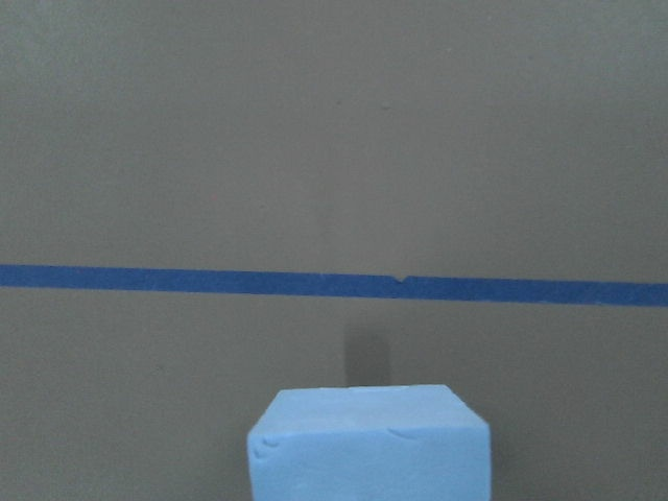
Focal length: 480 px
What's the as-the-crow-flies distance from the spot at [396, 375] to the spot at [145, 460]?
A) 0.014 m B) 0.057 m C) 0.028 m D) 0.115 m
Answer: D) 0.115 m
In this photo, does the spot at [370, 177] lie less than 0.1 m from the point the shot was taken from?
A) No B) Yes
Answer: A) No
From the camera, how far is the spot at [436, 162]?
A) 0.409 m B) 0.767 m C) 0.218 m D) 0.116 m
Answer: C) 0.218 m
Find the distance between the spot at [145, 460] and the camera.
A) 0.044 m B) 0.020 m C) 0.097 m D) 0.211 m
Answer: D) 0.211 m
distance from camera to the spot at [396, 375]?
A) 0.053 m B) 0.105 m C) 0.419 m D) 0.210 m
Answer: D) 0.210 m
